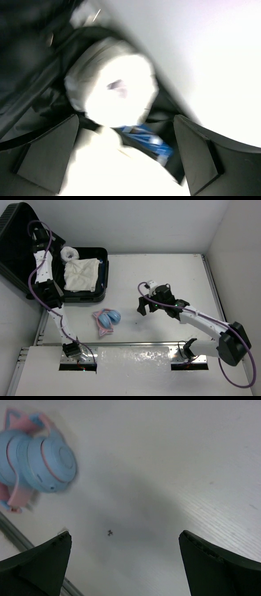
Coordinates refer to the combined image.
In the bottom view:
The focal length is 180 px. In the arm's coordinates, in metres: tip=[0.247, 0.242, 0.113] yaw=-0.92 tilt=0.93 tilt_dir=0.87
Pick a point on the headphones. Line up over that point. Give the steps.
Headphones: at (30, 465)
Where the gripper would land: (144, 526)
Offset right in the image ≈ -0.138 m
Offset up in the image ≈ 0.085 m
Image right, in the arm's axes = (cos(yaw), sin(yaw)) = (cos(-0.92), sin(-0.92)) = (0.606, -0.796)
Image up, in the arm's axes = (-sin(yaw), cos(yaw)) = (0.796, 0.606)
Move = offset right × image right + offset up × image up = -0.138 × (0.606, -0.796) + 0.085 × (0.796, 0.606) = (-0.016, 0.161) m
New position = tip + move = (0.247, 0.242) + (-0.016, 0.161) = (0.231, 0.403) m
Length of the move = √((-0.016)² + 0.161²) = 0.162 m
Lined up before moving (within 0.02 m)? 0.162 ≥ 0.02, so no
